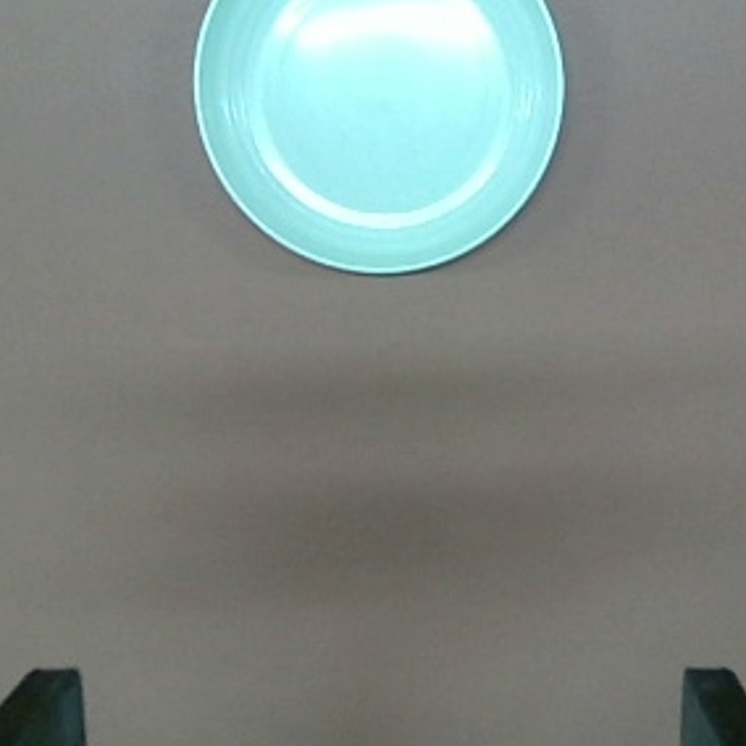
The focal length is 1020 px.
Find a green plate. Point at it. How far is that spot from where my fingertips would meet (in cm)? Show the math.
Where the fingertips would meet: at (385, 693), depth ≈ 16.4 cm
Green plate: at (379, 82), depth ≈ 56.1 cm
Ahead = object depth - fingertip depth = 56.1 - 16.4 = 39.7 cm
Right of the fingertips ≈ -2.8 cm
Down from the fingertips ≈ -18.6 cm
Total distance = √(ahead² + right² + down²) = √(39.7² + (-2.8)² + (-18.6)²) = 43.9 cm
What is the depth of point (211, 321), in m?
0.587
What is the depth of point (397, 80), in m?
0.561
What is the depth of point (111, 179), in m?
0.573
